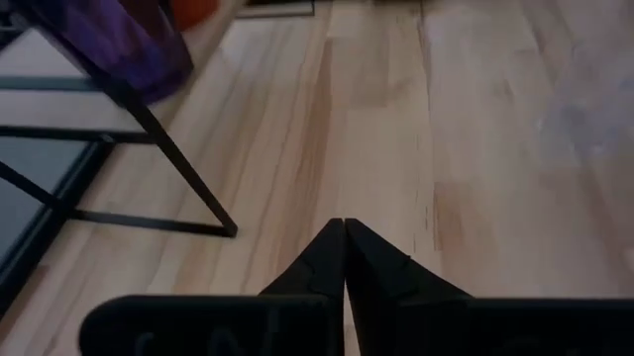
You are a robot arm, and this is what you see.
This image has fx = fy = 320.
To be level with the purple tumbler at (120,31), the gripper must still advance 94 mm.
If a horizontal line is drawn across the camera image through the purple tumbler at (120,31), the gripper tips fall below it.
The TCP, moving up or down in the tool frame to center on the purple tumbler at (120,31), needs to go 73 mm up.
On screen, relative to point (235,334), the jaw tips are higher.
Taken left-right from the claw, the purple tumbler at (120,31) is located 119 mm to the left.
